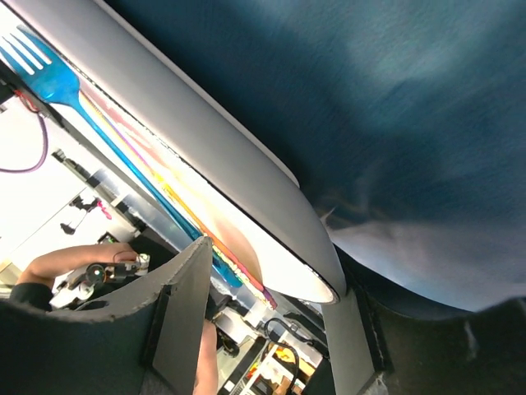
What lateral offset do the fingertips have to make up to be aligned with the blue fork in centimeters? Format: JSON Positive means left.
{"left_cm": 11.9}
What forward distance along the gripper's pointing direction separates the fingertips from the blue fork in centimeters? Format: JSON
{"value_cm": 8.9}
